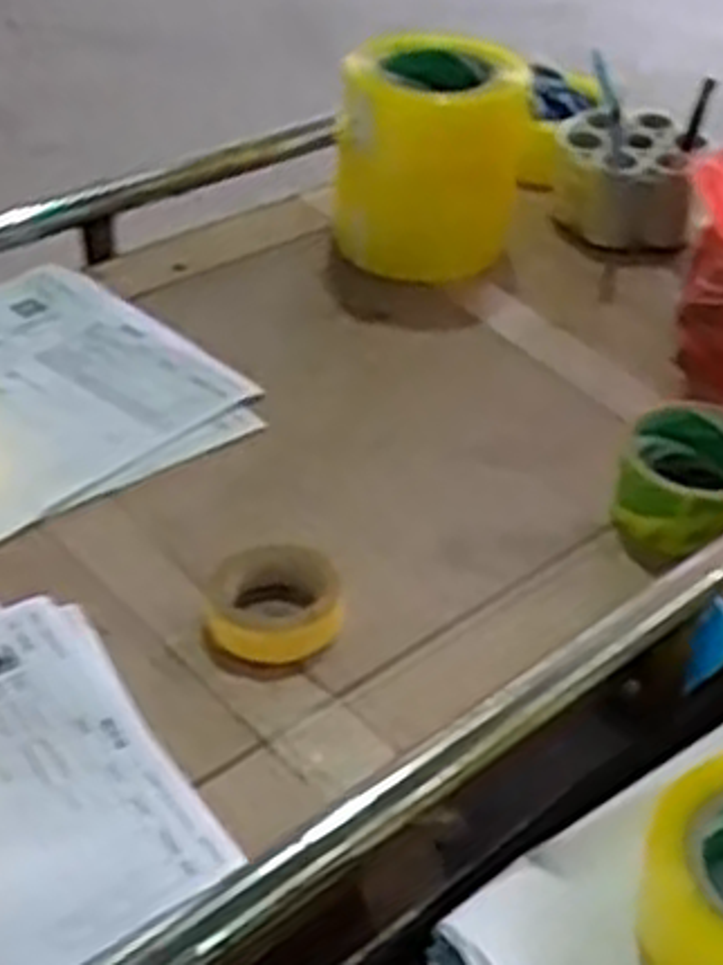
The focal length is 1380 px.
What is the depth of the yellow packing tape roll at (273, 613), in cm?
72.3
